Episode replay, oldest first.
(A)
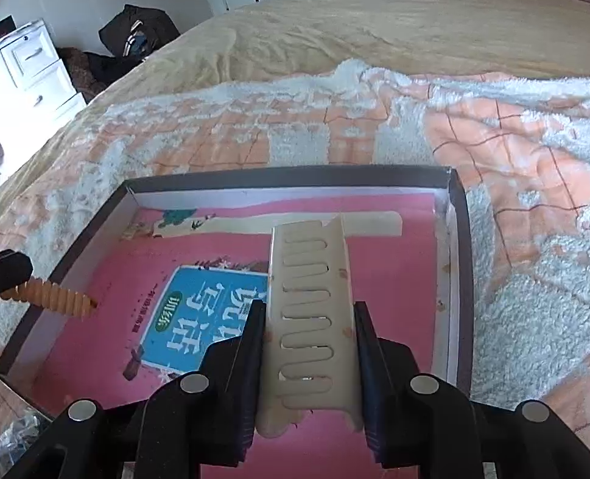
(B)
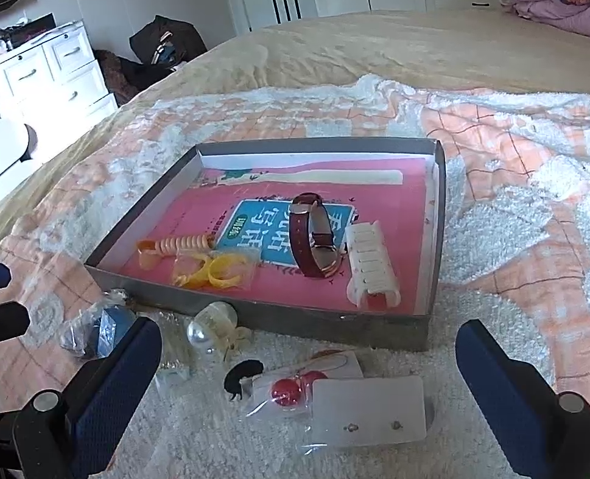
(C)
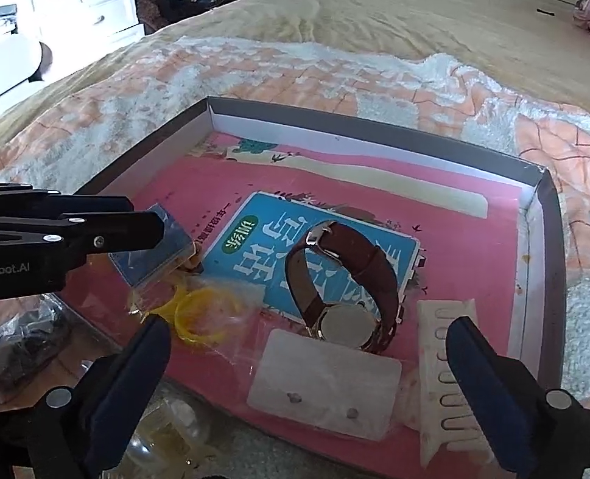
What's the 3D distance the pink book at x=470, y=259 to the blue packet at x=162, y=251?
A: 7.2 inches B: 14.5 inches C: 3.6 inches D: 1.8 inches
A

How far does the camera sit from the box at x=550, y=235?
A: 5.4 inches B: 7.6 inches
B

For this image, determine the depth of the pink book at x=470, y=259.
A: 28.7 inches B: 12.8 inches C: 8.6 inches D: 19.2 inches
C

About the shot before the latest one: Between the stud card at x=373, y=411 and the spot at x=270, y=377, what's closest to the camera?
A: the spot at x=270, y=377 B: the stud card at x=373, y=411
B

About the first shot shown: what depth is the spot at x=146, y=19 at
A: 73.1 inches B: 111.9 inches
A

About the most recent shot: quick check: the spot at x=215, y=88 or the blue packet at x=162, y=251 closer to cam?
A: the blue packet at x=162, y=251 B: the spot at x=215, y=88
A

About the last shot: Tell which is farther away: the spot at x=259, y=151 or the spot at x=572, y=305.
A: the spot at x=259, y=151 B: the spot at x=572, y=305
A

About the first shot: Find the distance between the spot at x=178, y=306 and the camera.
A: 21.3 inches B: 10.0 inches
B

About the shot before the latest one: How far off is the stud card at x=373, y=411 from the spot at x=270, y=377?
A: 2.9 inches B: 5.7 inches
A

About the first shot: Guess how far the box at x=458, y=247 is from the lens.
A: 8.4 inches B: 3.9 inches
A

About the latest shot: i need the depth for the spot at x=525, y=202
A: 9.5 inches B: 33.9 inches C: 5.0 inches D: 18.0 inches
A

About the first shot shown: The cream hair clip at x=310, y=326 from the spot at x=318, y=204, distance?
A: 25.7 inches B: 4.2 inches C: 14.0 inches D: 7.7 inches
D

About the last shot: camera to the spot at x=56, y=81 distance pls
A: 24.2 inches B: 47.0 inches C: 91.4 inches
A

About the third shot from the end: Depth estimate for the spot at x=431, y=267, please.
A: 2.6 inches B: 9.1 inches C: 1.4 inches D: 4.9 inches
B

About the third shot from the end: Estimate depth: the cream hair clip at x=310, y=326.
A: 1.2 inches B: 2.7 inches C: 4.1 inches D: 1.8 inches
C

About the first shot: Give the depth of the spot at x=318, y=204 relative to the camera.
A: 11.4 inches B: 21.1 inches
A

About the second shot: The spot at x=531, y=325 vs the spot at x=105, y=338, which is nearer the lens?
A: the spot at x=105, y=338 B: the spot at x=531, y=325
B

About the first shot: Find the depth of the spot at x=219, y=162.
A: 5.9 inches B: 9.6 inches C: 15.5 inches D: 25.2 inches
C

